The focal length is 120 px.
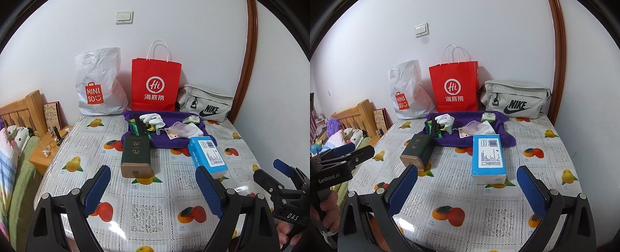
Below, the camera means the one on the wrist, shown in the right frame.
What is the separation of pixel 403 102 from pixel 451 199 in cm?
52.8

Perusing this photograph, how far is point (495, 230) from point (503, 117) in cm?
47.1

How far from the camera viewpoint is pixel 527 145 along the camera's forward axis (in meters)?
0.42

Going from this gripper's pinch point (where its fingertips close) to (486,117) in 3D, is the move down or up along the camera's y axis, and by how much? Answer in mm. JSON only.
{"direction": "up", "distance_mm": 95}

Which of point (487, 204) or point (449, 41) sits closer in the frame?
point (487, 204)

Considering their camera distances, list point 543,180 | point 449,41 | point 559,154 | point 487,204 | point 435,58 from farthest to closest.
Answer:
1. point 435,58
2. point 449,41
3. point 559,154
4. point 543,180
5. point 487,204

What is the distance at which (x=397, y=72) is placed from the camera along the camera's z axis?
1.516 feet

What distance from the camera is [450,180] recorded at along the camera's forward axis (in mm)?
331

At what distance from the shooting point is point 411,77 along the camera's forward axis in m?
0.50

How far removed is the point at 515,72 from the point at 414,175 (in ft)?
2.27

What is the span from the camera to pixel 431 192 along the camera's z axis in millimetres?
298

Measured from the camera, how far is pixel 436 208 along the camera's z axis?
0.854 feet

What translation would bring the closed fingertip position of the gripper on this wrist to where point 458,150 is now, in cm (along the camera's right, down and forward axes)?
(-3.5, 3.0, 30.0)

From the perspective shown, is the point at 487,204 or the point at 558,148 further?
the point at 558,148

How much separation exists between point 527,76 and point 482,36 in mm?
342

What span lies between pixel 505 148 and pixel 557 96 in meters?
0.53

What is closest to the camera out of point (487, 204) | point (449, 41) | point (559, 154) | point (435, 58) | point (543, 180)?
point (487, 204)

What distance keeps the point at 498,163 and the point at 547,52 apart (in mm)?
690

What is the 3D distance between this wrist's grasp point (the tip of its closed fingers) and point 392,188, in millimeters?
83

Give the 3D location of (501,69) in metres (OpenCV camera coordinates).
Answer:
(0.190, -0.348, 0.584)

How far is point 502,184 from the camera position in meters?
0.31

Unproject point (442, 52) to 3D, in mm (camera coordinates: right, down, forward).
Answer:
(-141, -453, 561)

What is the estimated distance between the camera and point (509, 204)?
0.826 ft

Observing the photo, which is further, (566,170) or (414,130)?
(414,130)

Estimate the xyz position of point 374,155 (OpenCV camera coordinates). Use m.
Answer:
(-0.425, 0.110, 0.417)

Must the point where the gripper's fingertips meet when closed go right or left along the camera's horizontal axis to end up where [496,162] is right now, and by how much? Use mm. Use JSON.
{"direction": "right", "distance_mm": 77}

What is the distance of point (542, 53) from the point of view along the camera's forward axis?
1.554 ft
